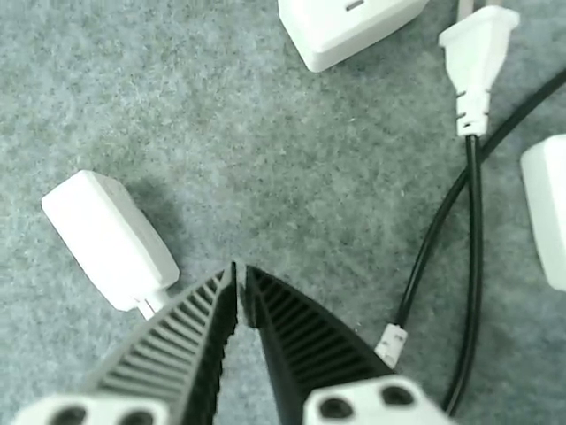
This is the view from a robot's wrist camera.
[request] What's the camera depth reading for pixel <60, 20>?
1. 9 centimeters
2. 18 centimeters
[reply] 2
[request] Is pixel <208, 316> farther from the camera than pixel <483, 19>?
1. No
2. Yes
[reply] 1
[request] What distance separates pixel <447, 141> from the camera?
1. 15 centimeters
2. 31 centimeters
[reply] 1
[request] Which one is closer to the lens, pixel <14, 92> or pixel <405, 60>, in this image?
1. pixel <405, 60>
2. pixel <14, 92>
[reply] 1
[request] If I'm looking through this camera, how far away is pixel <109, 197>?
1. 26 centimeters
2. 14 centimeters
[reply] 2
